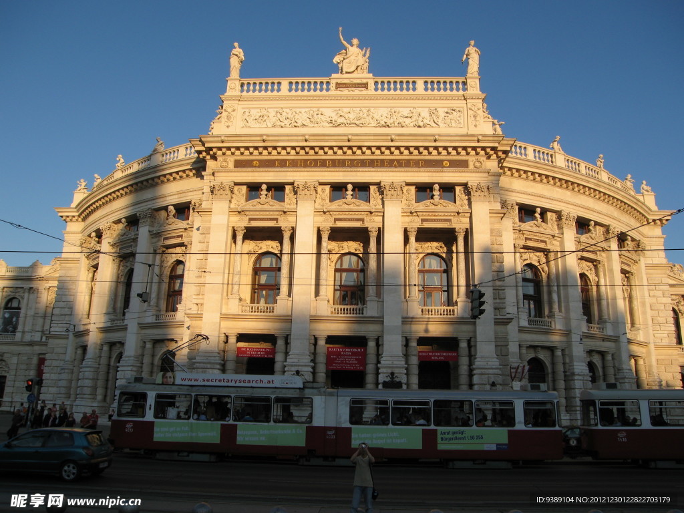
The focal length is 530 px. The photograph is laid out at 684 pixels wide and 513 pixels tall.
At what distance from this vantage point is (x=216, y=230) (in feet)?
105

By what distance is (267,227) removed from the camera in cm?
3256

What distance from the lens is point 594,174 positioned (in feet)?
130

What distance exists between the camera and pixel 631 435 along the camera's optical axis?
68.7 ft

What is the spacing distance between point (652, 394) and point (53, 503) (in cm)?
2160

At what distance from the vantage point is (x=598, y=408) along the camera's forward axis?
71.3ft

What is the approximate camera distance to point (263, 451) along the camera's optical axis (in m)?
20.2

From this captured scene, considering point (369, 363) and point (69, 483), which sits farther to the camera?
point (369, 363)

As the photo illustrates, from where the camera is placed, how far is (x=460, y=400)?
20.4 metres

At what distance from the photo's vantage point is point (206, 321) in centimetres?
3044

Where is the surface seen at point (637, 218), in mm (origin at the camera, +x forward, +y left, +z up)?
(42906, -24053, 3071)

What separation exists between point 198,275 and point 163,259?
658 cm

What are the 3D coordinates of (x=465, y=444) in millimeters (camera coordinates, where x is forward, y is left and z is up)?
(19984, -4696, -7127)

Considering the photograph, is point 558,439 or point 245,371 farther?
point 245,371

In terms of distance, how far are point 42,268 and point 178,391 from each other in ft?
140

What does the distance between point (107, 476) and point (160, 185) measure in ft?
86.7

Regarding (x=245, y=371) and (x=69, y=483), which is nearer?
(x=69, y=483)

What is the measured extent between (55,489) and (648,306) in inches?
1659

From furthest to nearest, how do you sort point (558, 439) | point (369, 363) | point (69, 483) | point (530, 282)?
point (530, 282), point (369, 363), point (558, 439), point (69, 483)

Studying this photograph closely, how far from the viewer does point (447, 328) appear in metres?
30.0

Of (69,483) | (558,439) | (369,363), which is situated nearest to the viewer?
(69,483)

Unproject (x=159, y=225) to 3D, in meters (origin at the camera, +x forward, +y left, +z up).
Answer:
(38.06, 13.19, 2.24)

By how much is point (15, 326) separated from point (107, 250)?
893 inches
